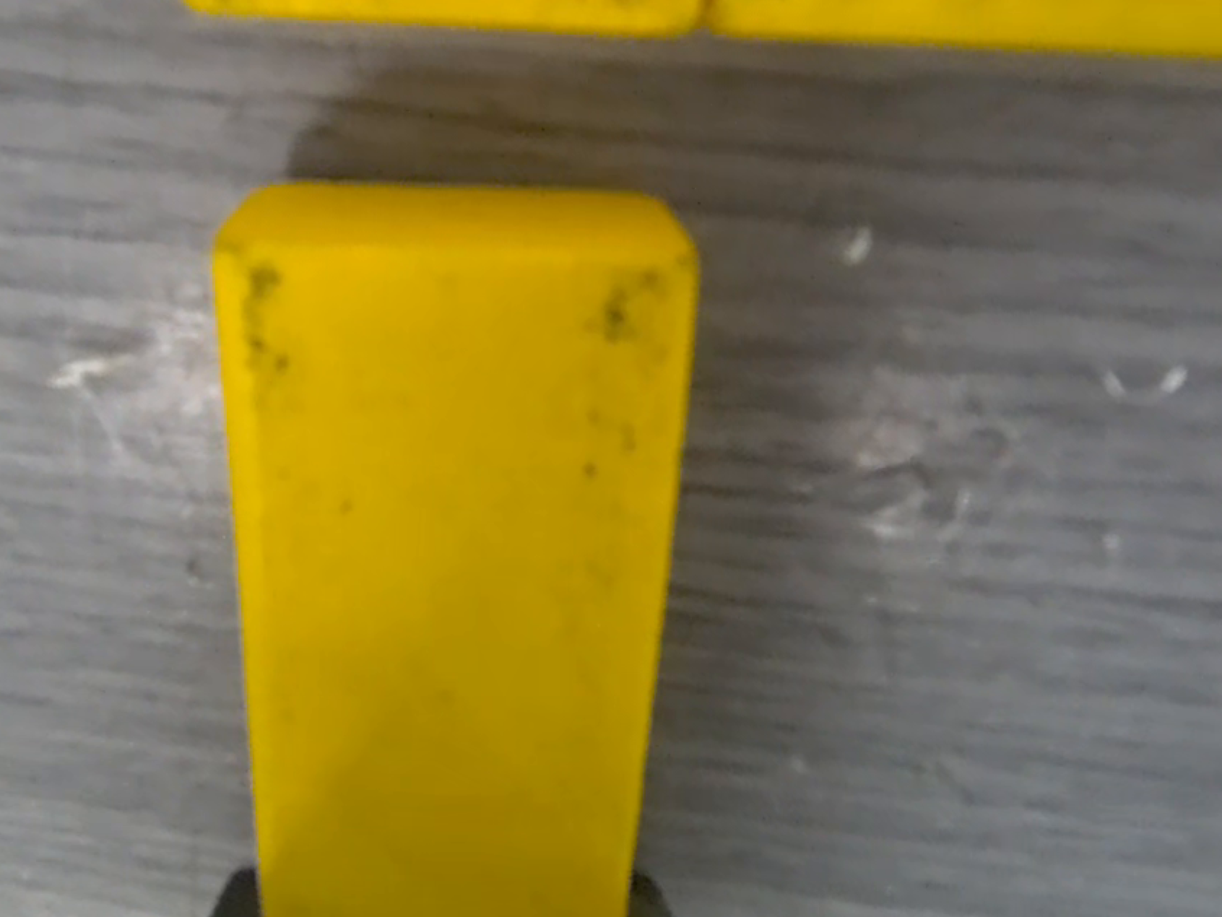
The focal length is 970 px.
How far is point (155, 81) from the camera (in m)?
0.069
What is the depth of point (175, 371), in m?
0.078
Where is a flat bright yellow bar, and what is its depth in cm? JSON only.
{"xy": [447, 546], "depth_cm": 6.2}
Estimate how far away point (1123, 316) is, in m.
0.068
